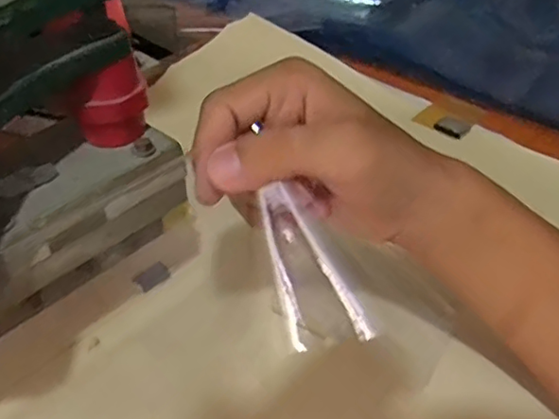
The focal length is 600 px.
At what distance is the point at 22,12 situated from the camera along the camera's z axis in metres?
0.218

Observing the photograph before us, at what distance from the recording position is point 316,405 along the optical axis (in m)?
0.334

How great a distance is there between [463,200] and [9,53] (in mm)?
197

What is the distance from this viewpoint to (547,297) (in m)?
0.287

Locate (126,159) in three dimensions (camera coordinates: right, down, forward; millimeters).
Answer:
(-73, -24, 285)

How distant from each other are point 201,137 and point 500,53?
567mm

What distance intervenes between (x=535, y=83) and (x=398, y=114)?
0.803 feet

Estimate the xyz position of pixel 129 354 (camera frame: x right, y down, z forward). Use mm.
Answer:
(-90, 86, 356)

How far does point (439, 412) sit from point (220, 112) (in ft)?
0.680

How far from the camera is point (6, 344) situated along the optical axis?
0.355 meters

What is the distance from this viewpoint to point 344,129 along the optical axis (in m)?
0.234

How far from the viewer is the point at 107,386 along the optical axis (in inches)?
13.24

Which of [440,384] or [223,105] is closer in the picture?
[223,105]

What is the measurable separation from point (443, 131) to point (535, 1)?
351mm

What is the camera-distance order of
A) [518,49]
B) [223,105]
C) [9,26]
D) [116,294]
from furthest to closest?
1. [518,49]
2. [116,294]
3. [223,105]
4. [9,26]

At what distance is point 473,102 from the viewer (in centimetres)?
58.9

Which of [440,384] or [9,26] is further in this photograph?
[440,384]

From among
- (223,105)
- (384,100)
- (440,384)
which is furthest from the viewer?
(384,100)

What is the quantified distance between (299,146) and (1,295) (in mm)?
149

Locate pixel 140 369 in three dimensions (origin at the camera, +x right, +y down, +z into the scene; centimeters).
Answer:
(-8.1, 9.3, 34.8)

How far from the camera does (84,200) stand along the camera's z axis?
269mm

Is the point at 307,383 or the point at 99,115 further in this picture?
the point at 307,383

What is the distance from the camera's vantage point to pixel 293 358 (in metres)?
0.353
